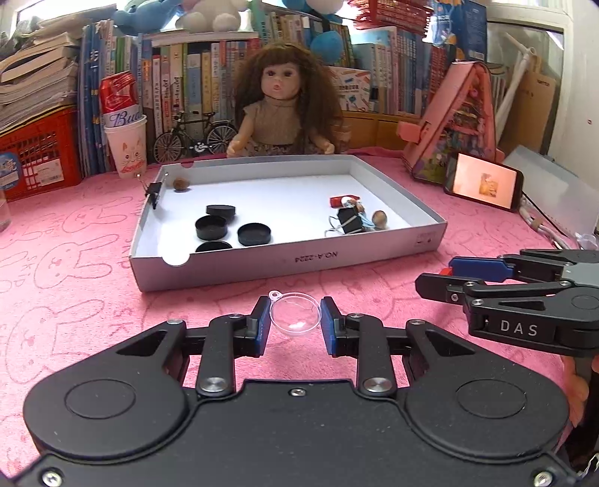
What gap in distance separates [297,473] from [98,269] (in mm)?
262

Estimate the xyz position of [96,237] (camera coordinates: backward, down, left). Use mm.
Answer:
(-260, 2, 230)

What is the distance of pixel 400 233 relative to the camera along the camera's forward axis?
0.250 m

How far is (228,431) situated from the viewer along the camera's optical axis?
4.4cm

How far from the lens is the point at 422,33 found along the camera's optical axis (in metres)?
0.542

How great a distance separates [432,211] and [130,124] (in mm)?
451

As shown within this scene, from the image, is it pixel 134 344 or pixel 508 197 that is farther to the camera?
pixel 508 197

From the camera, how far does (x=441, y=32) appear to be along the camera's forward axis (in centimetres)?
56.8

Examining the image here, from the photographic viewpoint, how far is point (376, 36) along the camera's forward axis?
0.529 metres

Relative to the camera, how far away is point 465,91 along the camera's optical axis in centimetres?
37.1

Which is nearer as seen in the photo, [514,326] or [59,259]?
[514,326]

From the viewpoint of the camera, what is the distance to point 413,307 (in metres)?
0.213

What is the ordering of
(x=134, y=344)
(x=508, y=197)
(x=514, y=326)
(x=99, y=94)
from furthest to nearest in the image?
(x=508, y=197) → (x=99, y=94) → (x=514, y=326) → (x=134, y=344)

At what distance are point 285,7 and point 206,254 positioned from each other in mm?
563

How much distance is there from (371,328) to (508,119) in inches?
34.44

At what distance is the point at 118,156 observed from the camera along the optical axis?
0.384 metres

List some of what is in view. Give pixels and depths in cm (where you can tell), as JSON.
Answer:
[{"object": "clear plastic half-dome", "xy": [296, 314]}, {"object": "toy bicycle", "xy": [195, 139], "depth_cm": 49.6}, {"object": "nut", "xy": [379, 218], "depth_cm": 30.9}, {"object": "phone", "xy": [483, 185], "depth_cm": 41.8}, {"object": "white box lid", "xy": [285, 259], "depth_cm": 22.3}, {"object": "doll", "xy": [279, 109], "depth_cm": 43.9}]

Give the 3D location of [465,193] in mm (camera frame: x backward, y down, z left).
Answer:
(-430, -75, -299)
